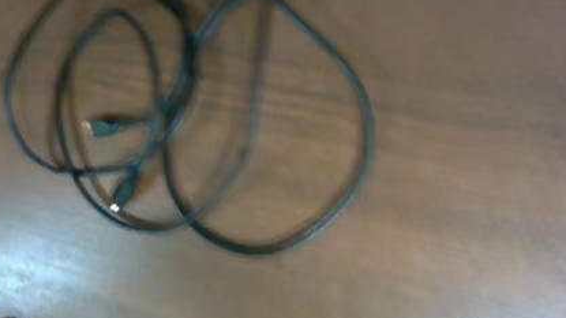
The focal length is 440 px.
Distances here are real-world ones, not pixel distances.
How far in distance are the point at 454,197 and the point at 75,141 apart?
307 mm

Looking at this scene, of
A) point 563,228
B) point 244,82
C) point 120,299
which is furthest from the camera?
point 120,299

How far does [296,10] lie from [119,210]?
0.701 feet

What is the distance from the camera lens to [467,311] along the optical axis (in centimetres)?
29.2

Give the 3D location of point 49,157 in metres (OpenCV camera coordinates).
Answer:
(-0.211, -0.002, 0.384)

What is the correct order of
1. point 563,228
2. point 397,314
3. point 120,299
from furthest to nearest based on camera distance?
point 120,299 > point 397,314 > point 563,228

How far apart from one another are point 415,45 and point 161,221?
0.751 feet

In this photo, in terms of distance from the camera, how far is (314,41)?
12.72 inches

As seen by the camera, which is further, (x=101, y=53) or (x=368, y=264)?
(x=101, y=53)

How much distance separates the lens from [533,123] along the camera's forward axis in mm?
286

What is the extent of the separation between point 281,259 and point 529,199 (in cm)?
16.6

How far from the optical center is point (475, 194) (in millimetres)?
293

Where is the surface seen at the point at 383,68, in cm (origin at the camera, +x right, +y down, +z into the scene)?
(6.7, -6.0, 31.0)

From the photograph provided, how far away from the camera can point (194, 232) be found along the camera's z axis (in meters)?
0.345

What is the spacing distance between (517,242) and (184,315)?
24.5cm

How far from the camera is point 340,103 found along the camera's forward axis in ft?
1.041

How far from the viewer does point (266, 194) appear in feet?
1.083

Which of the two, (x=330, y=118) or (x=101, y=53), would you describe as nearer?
(x=330, y=118)

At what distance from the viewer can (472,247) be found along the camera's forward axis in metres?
0.292

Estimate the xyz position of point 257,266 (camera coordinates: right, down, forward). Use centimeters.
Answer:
(-2.0, 8.2, 33.1)

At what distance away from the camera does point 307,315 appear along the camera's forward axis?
1.049 feet

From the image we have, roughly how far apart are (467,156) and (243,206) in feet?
0.517

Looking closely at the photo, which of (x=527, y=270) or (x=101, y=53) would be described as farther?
(x=101, y=53)
